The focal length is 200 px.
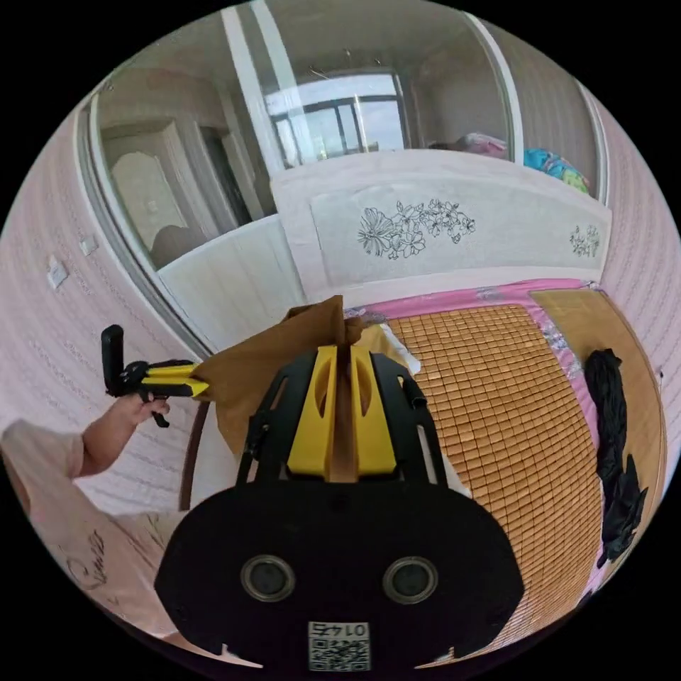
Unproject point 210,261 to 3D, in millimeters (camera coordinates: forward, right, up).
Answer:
(800, -648, 419)

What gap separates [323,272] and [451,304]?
532 mm

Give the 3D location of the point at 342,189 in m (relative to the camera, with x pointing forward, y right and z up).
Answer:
(0.522, 0.001, 0.504)

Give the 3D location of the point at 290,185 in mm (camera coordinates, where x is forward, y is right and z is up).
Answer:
(504, -166, 520)

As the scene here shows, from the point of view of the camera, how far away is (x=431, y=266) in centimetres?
70.2

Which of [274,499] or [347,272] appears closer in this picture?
[274,499]

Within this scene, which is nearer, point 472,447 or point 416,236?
point 472,447

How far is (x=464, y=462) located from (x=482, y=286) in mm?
746

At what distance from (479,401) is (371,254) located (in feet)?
1.998

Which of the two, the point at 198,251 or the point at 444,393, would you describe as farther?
the point at 198,251

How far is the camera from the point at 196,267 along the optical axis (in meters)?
0.810

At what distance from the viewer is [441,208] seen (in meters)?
0.547

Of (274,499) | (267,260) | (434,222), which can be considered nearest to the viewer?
(274,499)

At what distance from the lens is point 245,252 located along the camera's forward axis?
2.585 ft

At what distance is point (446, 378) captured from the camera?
0.557 meters

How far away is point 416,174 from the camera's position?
47.4 centimetres

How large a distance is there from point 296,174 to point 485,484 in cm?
103.1

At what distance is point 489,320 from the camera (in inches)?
25.72

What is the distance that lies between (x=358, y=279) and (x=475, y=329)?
19.24 inches

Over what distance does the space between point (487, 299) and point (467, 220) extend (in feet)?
1.131

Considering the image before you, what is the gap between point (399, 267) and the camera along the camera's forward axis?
709 mm

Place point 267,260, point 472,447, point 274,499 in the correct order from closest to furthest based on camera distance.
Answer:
point 274,499 < point 472,447 < point 267,260

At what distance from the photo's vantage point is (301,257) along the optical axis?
2.243ft
